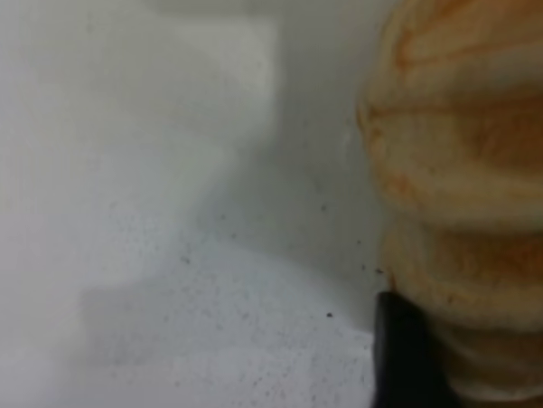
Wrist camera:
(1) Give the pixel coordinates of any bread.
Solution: column 476, row 162
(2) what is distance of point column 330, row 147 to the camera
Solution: 116 millimetres
